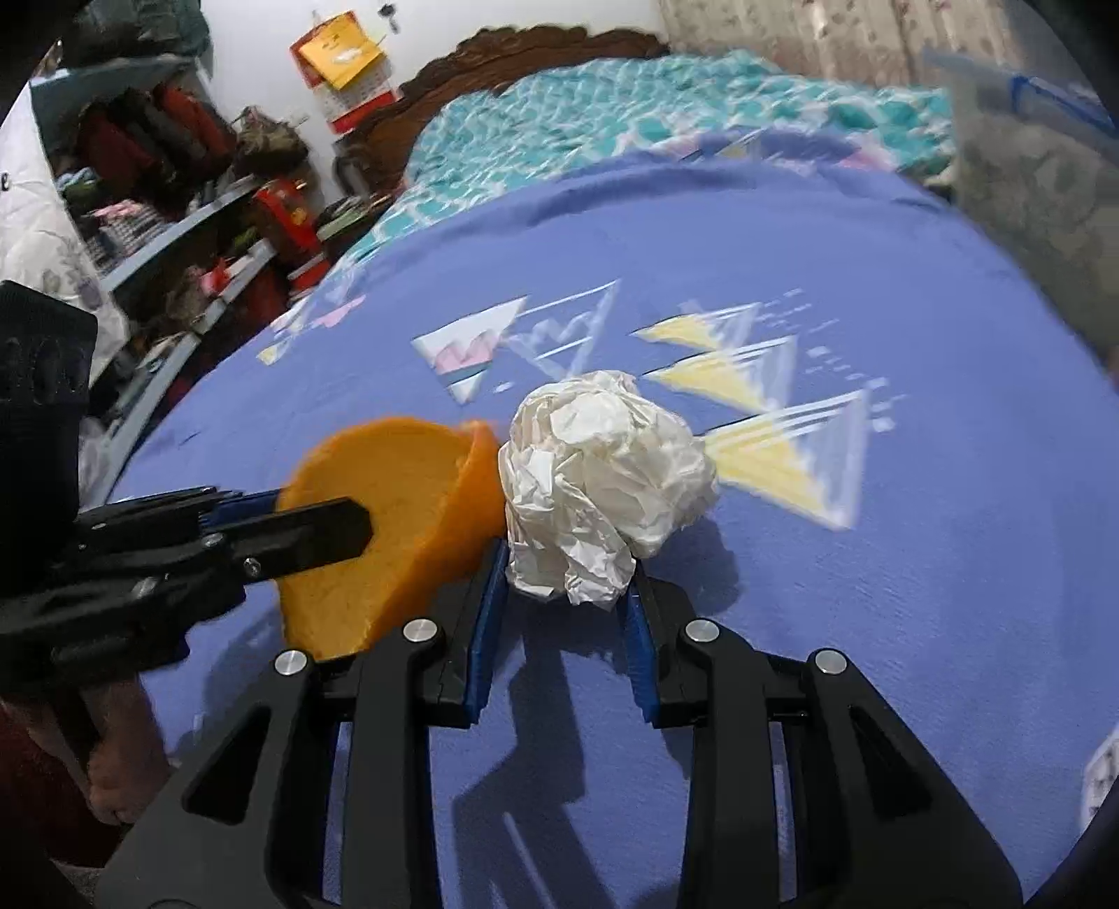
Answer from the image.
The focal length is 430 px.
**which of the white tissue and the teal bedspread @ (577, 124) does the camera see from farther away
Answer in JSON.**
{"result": "teal bedspread"}

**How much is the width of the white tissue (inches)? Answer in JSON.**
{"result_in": 2.0}

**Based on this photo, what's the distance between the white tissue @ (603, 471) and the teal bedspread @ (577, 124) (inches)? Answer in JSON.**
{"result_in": 51.7}

